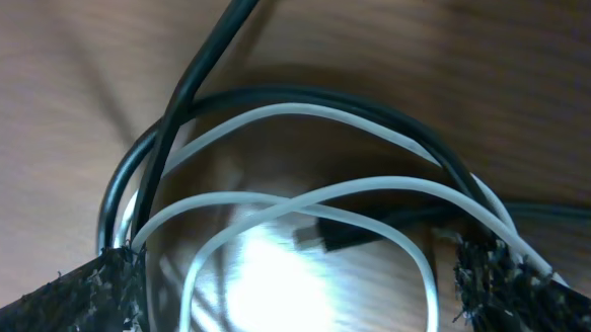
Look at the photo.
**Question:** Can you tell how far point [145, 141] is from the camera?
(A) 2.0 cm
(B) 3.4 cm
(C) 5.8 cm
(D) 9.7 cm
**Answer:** D

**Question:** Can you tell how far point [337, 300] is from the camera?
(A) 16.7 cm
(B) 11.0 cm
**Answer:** B

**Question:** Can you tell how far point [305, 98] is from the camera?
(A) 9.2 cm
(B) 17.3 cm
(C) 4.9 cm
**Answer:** A

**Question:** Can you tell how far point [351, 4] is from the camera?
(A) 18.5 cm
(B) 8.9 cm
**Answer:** B

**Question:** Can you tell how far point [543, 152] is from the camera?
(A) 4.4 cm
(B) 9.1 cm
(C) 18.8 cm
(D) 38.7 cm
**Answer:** B

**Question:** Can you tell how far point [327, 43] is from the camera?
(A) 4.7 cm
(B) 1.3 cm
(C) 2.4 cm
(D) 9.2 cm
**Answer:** D

